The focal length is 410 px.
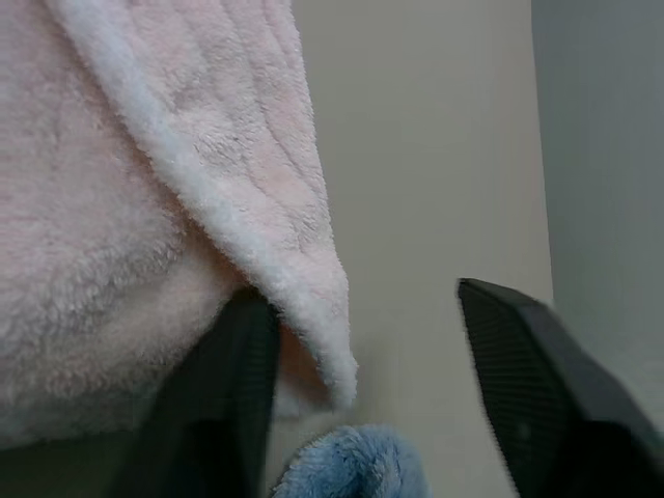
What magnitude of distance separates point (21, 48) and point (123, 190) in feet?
0.082

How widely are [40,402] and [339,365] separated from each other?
58mm

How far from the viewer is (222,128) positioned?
0.317 feet

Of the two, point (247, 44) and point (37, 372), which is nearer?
point (37, 372)

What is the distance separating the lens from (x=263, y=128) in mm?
110

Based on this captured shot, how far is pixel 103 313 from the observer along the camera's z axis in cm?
6.8

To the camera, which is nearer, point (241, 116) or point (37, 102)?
point (37, 102)

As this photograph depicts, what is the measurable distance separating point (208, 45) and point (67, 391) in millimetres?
77

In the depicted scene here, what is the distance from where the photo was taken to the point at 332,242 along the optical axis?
121 mm

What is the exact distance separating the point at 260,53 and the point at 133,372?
8.5 centimetres

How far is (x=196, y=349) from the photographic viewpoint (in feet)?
0.217

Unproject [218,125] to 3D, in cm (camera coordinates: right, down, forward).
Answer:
(-2.5, -2.9, 9.5)

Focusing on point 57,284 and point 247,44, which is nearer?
point 57,284

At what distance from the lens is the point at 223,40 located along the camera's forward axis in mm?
99

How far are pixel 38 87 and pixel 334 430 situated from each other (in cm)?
11.3

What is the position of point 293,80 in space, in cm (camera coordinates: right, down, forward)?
(-1.0, -5.0, 12.0)

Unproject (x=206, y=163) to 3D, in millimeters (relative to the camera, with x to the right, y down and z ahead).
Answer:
(-25, -18, 86)

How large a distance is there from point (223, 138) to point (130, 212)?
33 millimetres

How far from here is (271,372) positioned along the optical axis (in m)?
0.079

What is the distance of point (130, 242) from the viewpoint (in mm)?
70

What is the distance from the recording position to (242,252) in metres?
0.075
